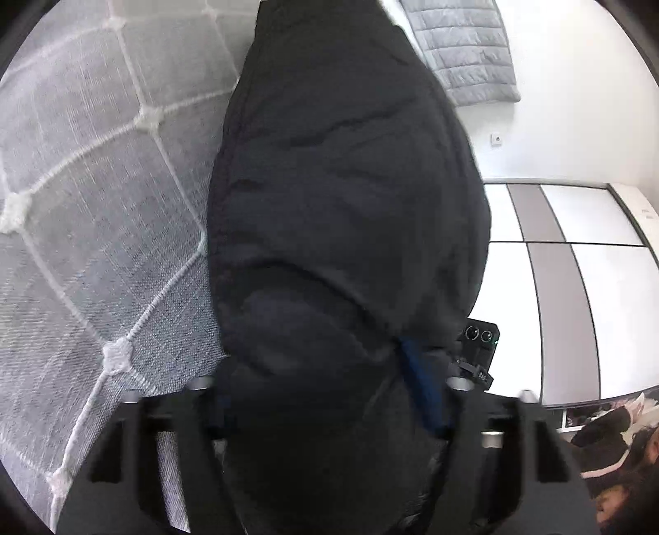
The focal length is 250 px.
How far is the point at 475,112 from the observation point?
1.369 m

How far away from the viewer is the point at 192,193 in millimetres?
138

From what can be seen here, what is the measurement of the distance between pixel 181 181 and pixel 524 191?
2224 mm

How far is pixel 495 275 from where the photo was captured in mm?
1189

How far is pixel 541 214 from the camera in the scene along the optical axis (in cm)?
128.7

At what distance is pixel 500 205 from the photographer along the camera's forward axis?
4.997 ft

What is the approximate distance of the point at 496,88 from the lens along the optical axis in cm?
106.7

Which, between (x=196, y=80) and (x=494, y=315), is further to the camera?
(x=494, y=315)

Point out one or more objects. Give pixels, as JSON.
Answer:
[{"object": "grey netted bedspread", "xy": [103, 198]}]

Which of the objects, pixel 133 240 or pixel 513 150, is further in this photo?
pixel 513 150

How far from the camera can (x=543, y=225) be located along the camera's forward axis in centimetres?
122.0

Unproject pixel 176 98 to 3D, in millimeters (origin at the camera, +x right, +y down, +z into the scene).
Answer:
(-99, -114, 115)

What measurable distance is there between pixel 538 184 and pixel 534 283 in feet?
3.679

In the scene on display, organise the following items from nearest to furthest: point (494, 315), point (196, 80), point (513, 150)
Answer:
1. point (196, 80)
2. point (494, 315)
3. point (513, 150)

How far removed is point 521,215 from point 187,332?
1.939m

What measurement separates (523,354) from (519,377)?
11.4cm

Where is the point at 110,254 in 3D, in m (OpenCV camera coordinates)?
(-0.110, -0.009, 0.094)

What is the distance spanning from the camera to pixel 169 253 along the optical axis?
126 millimetres
